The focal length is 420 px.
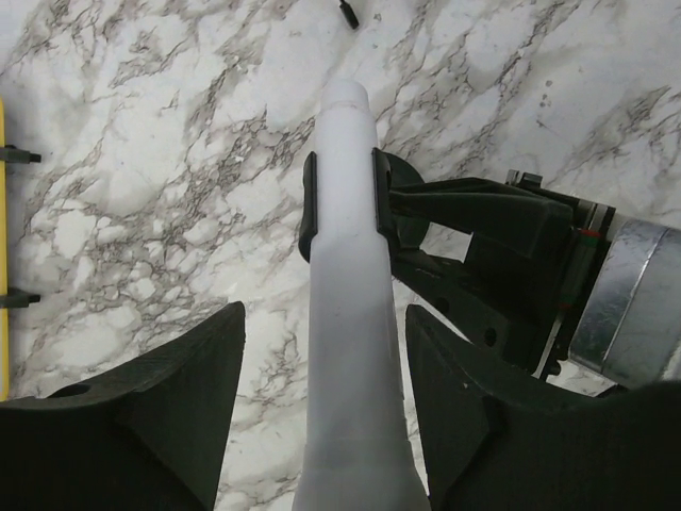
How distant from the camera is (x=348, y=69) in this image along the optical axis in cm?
39.0

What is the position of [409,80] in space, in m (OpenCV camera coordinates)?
(0.060, -0.167, 0.385)

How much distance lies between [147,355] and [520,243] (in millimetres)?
133

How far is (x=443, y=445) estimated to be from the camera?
9.4 centimetres

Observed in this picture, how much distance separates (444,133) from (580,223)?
0.830 feet

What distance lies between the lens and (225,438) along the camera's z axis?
0.394 feet

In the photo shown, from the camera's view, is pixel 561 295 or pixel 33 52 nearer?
pixel 561 295

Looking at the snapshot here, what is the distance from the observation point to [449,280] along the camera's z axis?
19.4 centimetres

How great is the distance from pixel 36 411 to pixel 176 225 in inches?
16.14

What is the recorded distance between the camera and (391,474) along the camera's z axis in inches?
4.54

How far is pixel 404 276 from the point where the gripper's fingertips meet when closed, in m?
0.074

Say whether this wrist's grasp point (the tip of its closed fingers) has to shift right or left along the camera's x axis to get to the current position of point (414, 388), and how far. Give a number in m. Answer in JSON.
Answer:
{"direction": "right", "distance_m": 0.029}

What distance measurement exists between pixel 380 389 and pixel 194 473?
0.057 meters

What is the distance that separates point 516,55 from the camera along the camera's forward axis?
1.221ft

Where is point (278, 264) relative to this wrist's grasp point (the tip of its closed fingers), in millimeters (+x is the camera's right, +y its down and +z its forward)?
(-60, -15, 274)

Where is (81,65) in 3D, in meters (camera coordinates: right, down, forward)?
(-0.266, -0.198, 0.418)

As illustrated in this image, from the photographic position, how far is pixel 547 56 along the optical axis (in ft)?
1.213

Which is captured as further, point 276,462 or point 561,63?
point 276,462

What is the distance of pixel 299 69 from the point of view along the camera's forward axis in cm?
39.5

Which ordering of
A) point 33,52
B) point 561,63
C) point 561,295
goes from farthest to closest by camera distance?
point 33,52 > point 561,63 > point 561,295

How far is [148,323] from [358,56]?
347 mm

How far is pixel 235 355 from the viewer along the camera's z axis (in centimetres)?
13.4

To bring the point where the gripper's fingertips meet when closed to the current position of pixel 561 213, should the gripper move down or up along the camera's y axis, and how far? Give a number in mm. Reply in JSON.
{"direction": "up", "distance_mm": 36}

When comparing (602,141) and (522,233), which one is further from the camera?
(602,141)

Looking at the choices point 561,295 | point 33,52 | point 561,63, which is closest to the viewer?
point 561,295

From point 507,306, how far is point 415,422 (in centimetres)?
29.0

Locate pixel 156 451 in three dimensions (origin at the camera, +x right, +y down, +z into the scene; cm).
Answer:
(-3.5, 3.6, 7.7)
